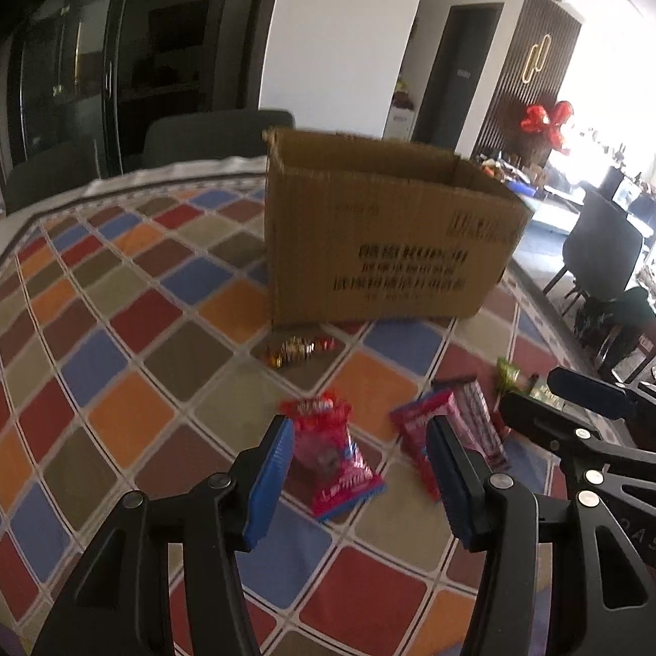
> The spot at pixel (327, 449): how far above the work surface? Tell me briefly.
It's 3.3 centimeters up.
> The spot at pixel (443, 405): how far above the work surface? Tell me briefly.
It's 2.1 centimeters up.
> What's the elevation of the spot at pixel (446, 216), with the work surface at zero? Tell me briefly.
It's 12.9 centimeters up.
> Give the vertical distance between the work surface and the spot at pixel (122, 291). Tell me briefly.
Its height is 0.0 centimeters.
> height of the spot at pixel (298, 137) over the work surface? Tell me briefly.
Its height is 14.3 centimeters.
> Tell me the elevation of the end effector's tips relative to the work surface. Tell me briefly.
I'd estimate 10.1 centimeters.
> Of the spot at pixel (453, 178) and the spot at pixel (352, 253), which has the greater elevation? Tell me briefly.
The spot at pixel (453, 178) is higher.
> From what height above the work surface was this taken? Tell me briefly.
It's 22.2 centimeters up.
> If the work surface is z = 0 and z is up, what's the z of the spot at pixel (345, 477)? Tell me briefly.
It's 2.2 centimeters up.
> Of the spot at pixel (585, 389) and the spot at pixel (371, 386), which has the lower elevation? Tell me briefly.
It's the spot at pixel (371, 386).
